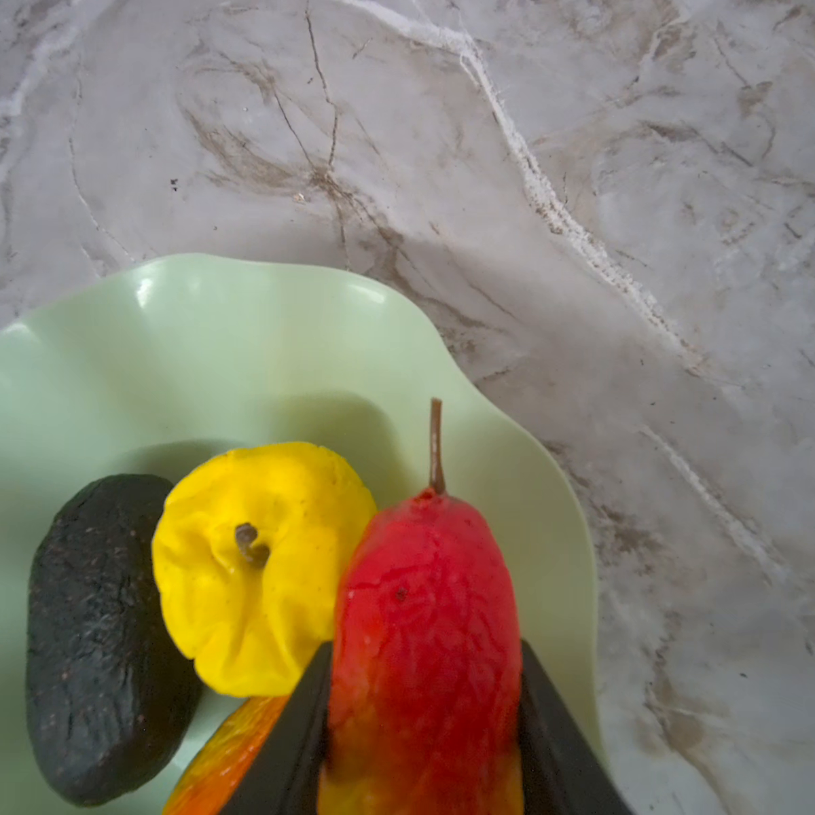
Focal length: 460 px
What is the projected distance from the fingertips to the bowl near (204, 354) along the approach direction, in metres? Format: JSON
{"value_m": 0.082}
Relative to where the hand is now, is the bowl left or right? Format: JSON
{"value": "left"}
What would it take, sideways and vertically, for the arm to point at the yellow fruit near (263, 521), in metres? Format: JSON Count right and down as positive.
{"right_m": -0.039, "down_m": -0.010}
Fingertips: closer than 0.011 meters to the red-orange elongated fruit near (422, 754)? Format: JSON
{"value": false}
Can you tell how far the yellow fruit near (263, 521) is from the camera, in metres? Format: JSON
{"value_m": 0.116}
